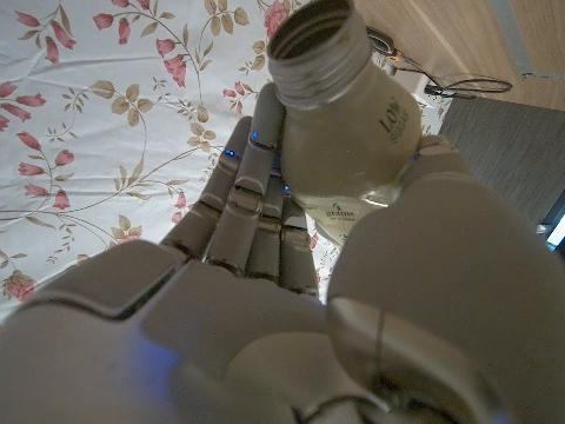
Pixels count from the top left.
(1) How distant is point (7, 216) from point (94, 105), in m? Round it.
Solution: 0.17 m
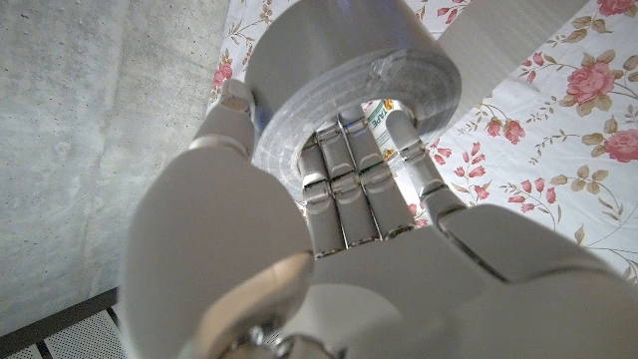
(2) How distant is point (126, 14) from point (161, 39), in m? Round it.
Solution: 0.10 m
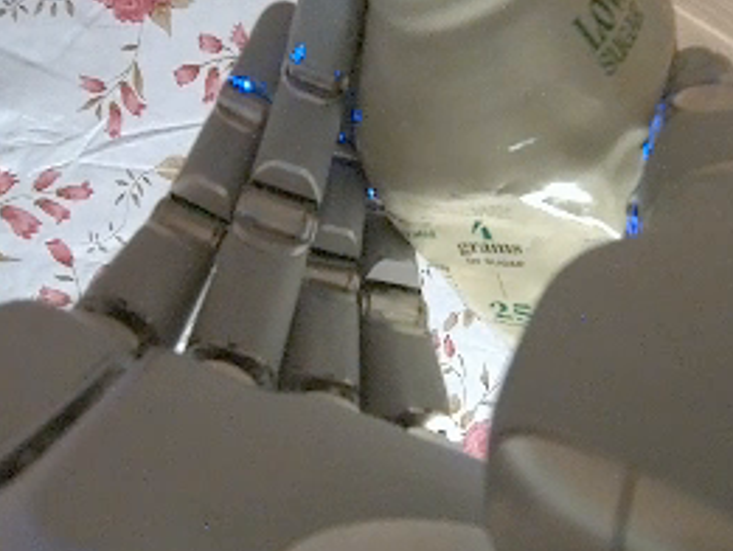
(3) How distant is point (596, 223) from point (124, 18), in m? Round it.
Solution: 0.42 m
